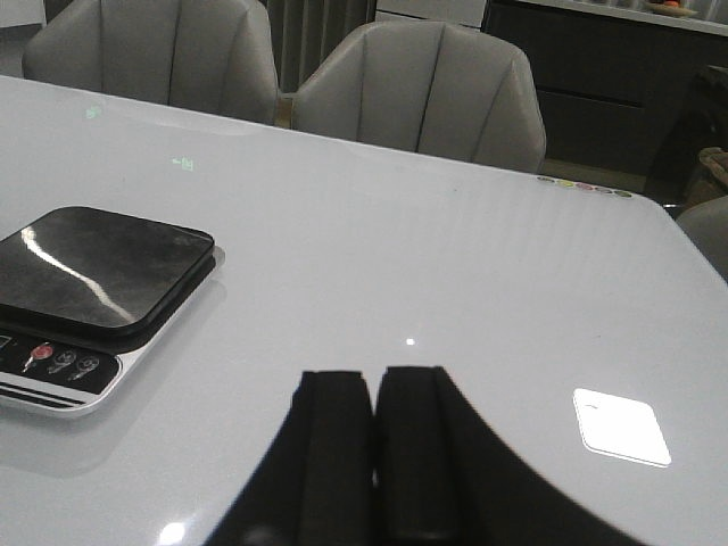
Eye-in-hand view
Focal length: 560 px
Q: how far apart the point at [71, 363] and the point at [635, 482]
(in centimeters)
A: roughly 33.9cm
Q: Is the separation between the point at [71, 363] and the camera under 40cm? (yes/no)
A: yes
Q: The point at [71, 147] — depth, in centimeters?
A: roughly 67.9cm
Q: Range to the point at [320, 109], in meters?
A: roughly 1.065m
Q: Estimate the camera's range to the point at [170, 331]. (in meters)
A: roughly 0.397m
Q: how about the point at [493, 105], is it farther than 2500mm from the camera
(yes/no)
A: no
